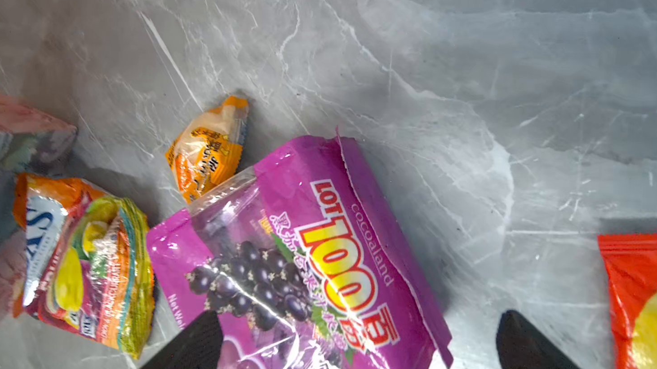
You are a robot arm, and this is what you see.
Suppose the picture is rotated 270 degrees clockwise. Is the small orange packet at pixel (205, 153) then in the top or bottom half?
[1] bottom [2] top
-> 1
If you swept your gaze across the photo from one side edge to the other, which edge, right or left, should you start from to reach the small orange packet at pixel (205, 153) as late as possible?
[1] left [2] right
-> 2
